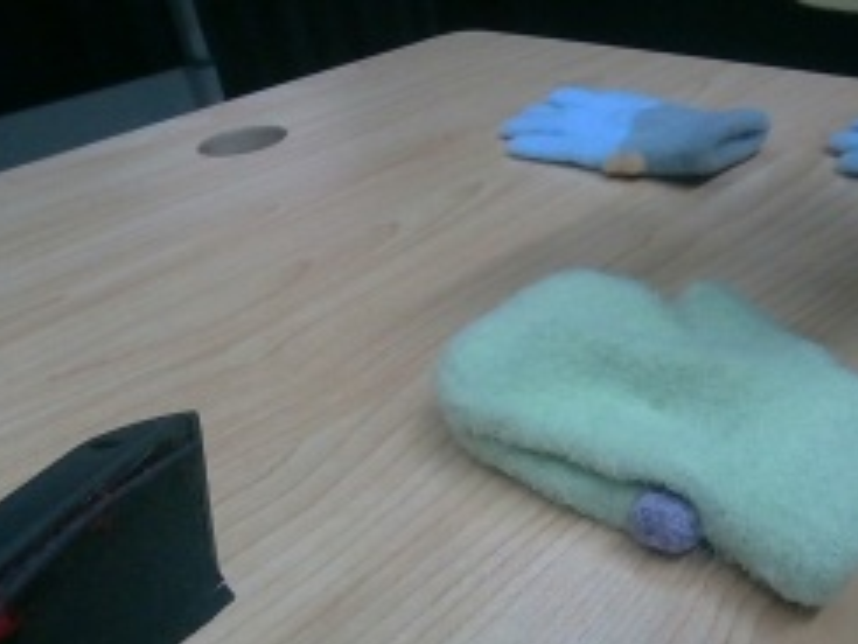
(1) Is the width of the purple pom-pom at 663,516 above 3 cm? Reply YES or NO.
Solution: NO
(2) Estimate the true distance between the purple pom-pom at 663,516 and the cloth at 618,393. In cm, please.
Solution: 3.4
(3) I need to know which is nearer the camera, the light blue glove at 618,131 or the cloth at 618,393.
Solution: cloth
